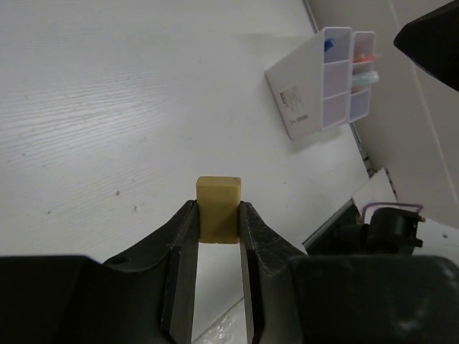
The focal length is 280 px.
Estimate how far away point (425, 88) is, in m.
0.607
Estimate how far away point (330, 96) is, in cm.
51.0
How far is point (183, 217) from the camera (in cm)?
11.5
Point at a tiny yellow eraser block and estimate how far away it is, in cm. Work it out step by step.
Position in the image: (217, 193)
Opposite edges: (218, 177), (218, 243)
Apparent size = 243 − 177 = 66 px
Real size ≈ 3.5 cm
Distance = focal length × real size / apparent size = 280 × 3.5 / 66 = 14.8 cm
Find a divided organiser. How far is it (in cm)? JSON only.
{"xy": [310, 82], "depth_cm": 46.2}
